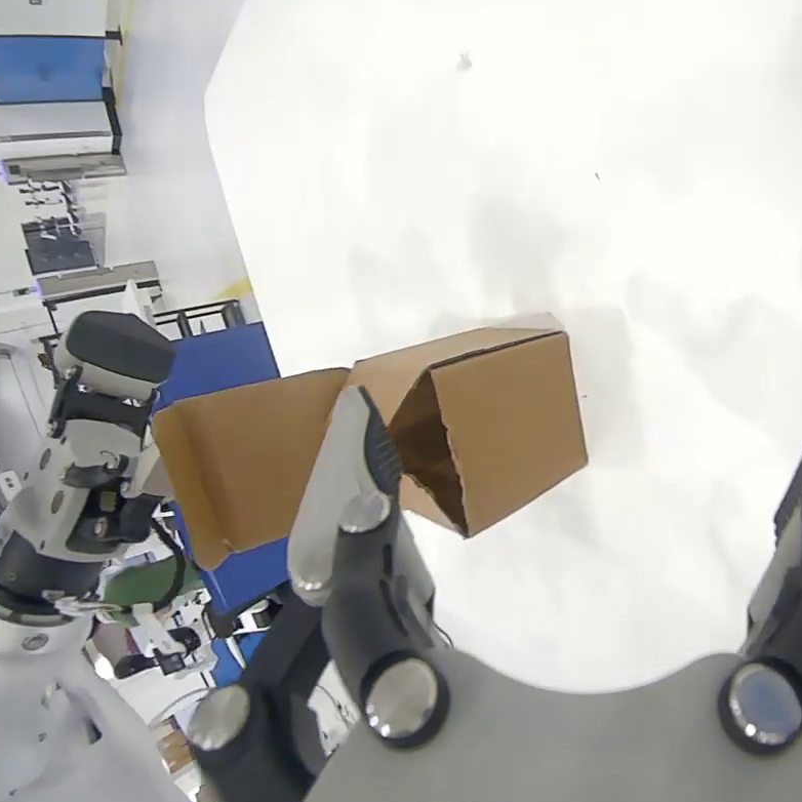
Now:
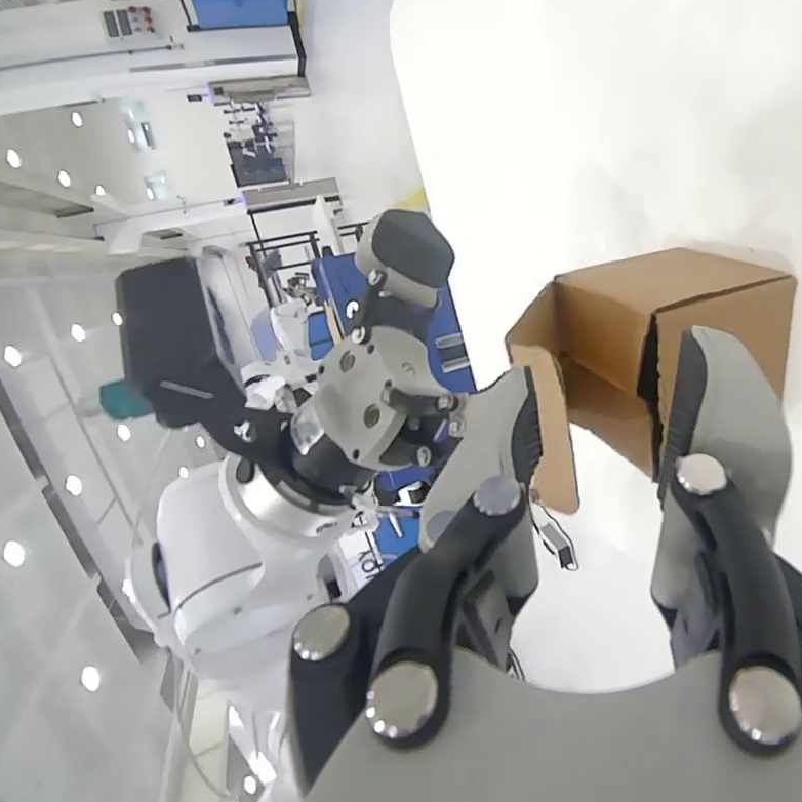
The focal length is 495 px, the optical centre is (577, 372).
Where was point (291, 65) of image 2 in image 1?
[104, 142]
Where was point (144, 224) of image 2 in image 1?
out of view
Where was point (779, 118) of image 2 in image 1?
[557, 204]
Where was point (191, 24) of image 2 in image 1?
out of view
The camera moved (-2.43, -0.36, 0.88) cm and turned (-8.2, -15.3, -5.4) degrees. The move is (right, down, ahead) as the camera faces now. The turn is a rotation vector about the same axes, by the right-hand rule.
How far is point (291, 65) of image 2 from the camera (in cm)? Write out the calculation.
Same point in image 1: (104, 142)
Lens distortion: too large to triangulate
Depth ≈ 475.9 cm
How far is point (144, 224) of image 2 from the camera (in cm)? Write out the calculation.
Same point in image 1: out of view, so can't triangulate
Depth ≈ 520.8 cm
